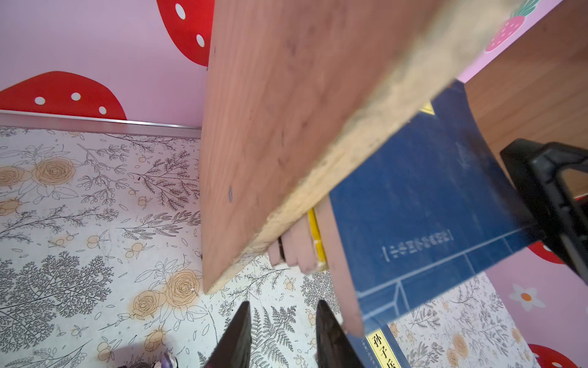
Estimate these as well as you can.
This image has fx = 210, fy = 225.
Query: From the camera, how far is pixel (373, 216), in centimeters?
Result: Looks like 7.5 centimeters.
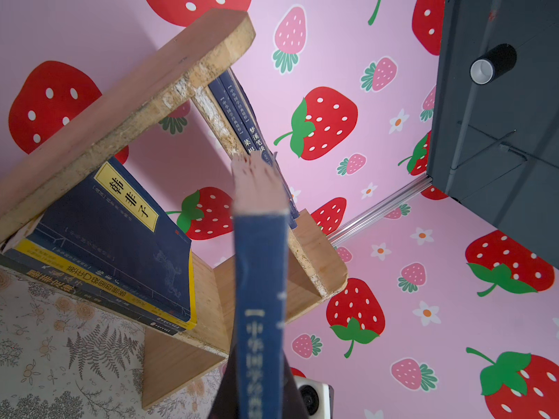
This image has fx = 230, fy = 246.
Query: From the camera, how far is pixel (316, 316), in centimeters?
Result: Looks like 78.6 centimeters.
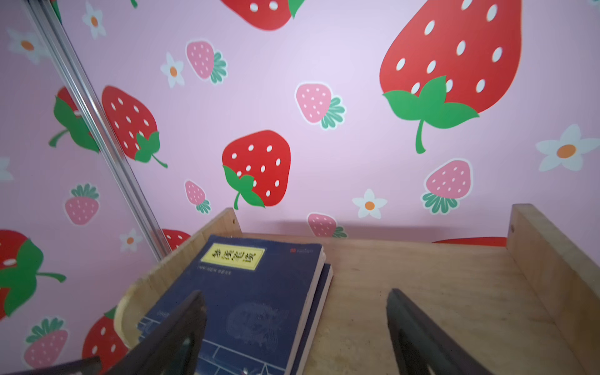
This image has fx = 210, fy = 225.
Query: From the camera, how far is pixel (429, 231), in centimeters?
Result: Looks like 40.0 centimeters.
